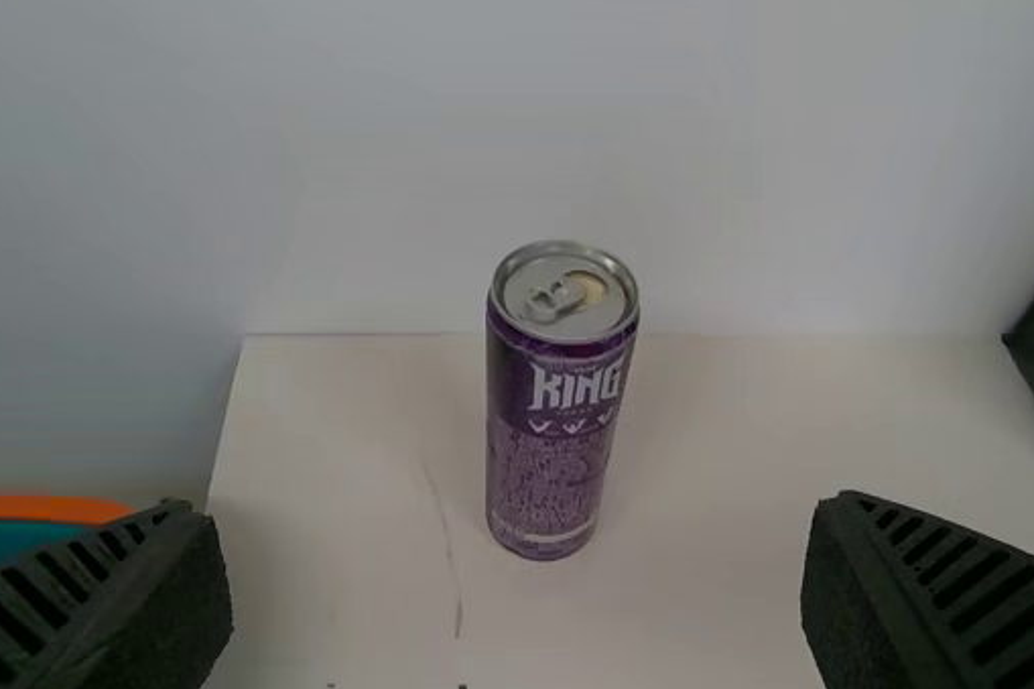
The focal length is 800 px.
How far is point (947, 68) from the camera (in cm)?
37.3
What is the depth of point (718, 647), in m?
0.373
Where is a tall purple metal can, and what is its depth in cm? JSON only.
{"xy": [563, 299], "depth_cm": 28.6}
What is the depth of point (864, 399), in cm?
47.6
